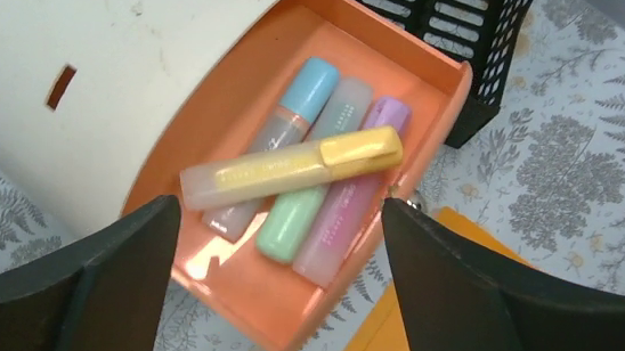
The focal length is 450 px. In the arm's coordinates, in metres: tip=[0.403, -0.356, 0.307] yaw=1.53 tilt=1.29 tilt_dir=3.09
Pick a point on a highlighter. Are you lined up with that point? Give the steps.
Highlighter: at (289, 220)
Where the gripper would land if lowered straight down: (272, 256)
Gap right in the image ≈ 0.008 m
Gap up in the image ≈ 0.018 m
Image right, in the arm's axes = (cos(yaw), sin(yaw)) = (cos(1.53), sin(1.53)) = (0.041, 0.999)
Image up, in the arm's axes = (-sin(yaw), cos(yaw)) = (-0.999, 0.041)
Move = gap right * image right + gap up * image up = 0.008 * (0.041, 0.999) + 0.018 * (-0.999, 0.041) = (-0.018, 0.009) m
New position = tip + move = (0.403, -0.356) + (-0.018, 0.009) = (0.385, -0.347) m
Distance to move = sqrt((-0.018)^2 + 0.009^2) = 0.02012 m
Lined up (within 0.02 m)? 0.02012 >= 0.02, so no
